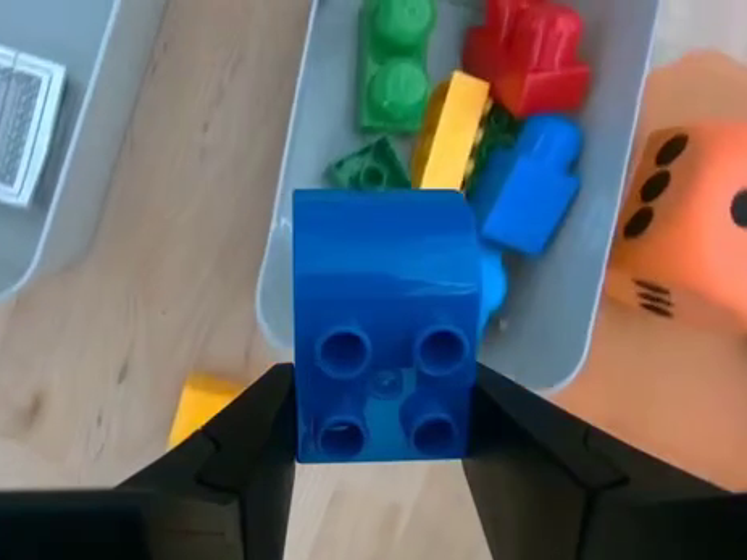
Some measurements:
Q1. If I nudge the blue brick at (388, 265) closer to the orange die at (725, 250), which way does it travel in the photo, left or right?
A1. right

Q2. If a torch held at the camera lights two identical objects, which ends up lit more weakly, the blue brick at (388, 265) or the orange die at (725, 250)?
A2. the orange die

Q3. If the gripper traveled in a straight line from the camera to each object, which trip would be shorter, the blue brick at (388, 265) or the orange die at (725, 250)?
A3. the blue brick

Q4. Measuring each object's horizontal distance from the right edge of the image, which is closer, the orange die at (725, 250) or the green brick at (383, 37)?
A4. the orange die

